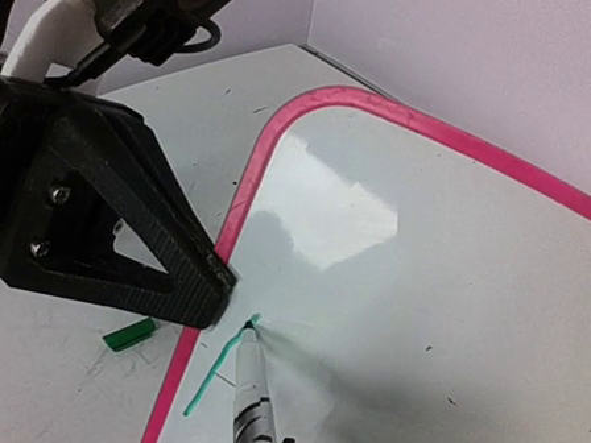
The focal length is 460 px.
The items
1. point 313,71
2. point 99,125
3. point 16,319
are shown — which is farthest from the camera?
point 313,71

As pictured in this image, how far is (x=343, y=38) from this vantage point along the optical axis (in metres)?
0.734

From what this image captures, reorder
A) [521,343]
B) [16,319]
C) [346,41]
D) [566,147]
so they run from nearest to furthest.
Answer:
[521,343] < [16,319] < [566,147] < [346,41]

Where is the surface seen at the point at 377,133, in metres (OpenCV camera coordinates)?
(0.023, -0.024, 0.123)

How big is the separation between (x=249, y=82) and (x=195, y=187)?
0.242 metres

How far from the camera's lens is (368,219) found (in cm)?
12.5

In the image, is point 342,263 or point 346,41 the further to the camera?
point 346,41

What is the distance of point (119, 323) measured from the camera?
33.6 centimetres

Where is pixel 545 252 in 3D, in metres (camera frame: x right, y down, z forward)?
(0.067, 0.008, 0.110)

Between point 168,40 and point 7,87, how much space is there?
0.057 metres

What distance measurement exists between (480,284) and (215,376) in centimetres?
8.8

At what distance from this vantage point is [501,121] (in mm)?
573

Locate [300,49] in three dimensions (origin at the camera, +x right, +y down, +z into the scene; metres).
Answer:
(0.011, -0.290, 0.732)

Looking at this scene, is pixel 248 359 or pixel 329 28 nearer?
pixel 248 359

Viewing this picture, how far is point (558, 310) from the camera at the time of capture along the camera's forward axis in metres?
0.109

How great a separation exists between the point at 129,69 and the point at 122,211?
54.7 cm

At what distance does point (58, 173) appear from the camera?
12.8 centimetres

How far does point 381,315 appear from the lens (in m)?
0.125

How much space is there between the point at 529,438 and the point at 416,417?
3.6 cm

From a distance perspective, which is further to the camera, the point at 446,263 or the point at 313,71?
the point at 313,71

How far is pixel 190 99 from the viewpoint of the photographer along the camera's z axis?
58.2cm

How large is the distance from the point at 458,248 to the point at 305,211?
0.044 meters

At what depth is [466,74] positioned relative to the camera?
588 millimetres
